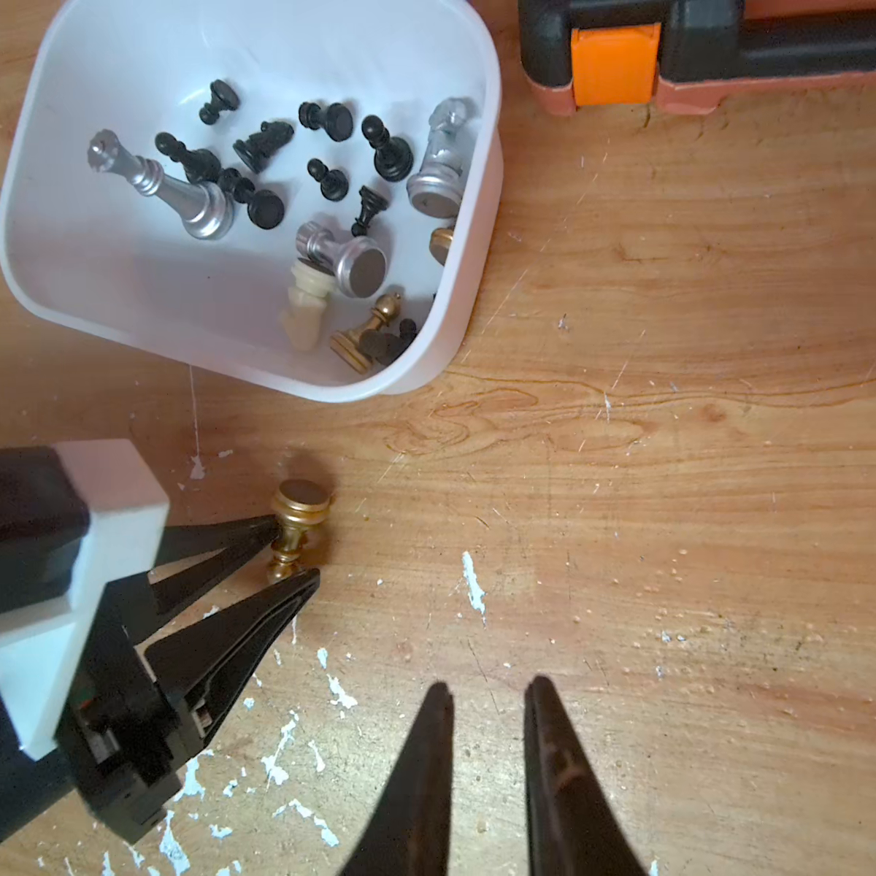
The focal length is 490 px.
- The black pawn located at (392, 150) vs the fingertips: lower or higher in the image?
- In the image, the black pawn located at (392, 150) appears higher than the fingertips.
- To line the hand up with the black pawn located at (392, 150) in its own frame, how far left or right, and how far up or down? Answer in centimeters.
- It's 5.3cm left and 9.3cm up.
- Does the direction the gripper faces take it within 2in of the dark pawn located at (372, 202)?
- No
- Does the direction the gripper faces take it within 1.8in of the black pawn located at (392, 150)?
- No
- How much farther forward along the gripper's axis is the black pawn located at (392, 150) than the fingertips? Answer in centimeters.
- 22.4cm from the fingertips.
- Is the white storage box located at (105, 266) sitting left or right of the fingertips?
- My answer: left.
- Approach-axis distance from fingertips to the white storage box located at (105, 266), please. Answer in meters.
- That'd be 0.234m.
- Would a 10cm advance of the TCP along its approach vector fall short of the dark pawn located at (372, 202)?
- Yes
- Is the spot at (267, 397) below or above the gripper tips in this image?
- In the image, the spot at (267, 397) is above the gripper tips.
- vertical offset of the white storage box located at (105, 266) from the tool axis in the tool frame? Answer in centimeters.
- The gripper should go 3.8cm up.
